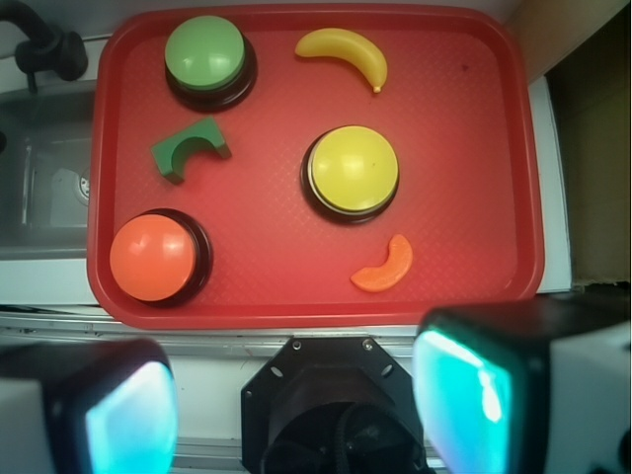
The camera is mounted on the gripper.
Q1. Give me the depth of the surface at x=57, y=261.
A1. 302 millimeters

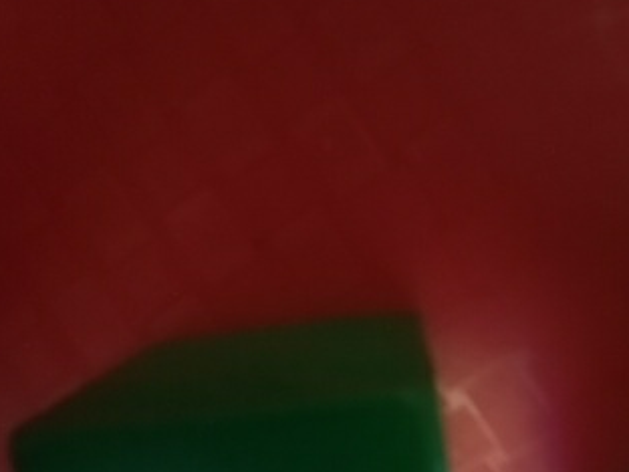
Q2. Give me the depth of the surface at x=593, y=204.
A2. 67 millimeters

